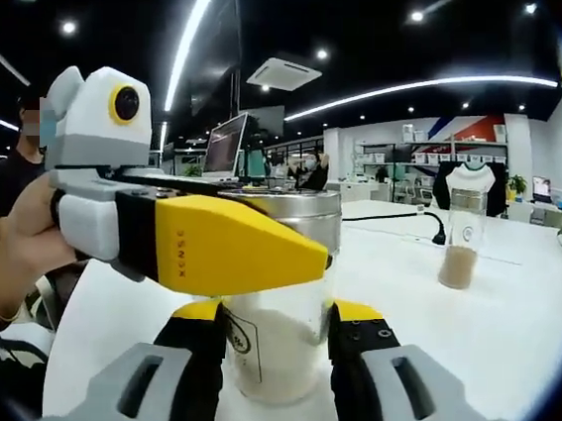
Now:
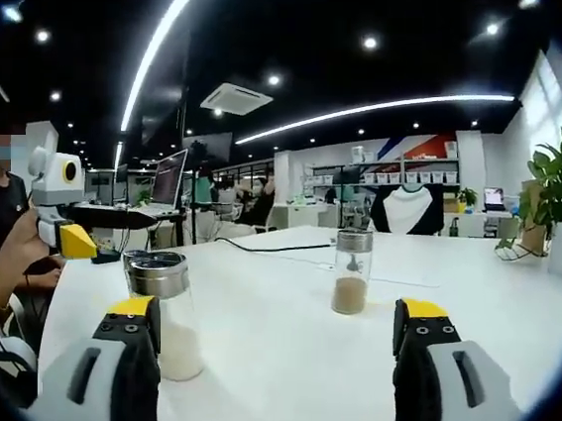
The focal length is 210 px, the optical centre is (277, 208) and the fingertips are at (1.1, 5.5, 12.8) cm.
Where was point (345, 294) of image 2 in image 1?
[457, 266]
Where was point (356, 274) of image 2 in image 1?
[465, 243]
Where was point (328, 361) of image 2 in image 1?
[460, 344]
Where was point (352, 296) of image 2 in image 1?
[464, 268]
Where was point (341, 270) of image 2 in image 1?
[451, 238]
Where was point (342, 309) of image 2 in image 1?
[452, 283]
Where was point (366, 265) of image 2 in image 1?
[474, 233]
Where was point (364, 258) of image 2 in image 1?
[474, 222]
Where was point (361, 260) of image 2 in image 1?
[470, 225]
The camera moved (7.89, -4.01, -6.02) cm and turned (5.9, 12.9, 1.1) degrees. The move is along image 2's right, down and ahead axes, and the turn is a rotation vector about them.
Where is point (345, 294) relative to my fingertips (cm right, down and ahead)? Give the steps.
Match in image 1: (457, 266)
Lens distortion: too large to triangulate
Depth by eye: about 27.4 cm
Right of the camera: about 9.9 cm
Down from the camera: about 12.6 cm
Offset = (right, down, depth) - fingertips = (9.9, 12.6, 27.4) - (1.1, 5.5, 12.8) = (8.8, 7.1, 14.6) cm
Between the fingers? no
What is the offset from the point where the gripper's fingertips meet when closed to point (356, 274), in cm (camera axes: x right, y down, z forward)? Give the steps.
Match in image 1: (465, 243)
Lens distortion: too large to triangulate
Depth by eye: about 26.8 cm
Right of the camera: about 11.1 cm
Down from the camera: about 9.4 cm
Offset = (right, down, depth) - fingertips = (11.1, 9.4, 26.8) - (1.1, 5.5, 12.8) = (10.0, 3.9, 14.0) cm
Between the fingers? no
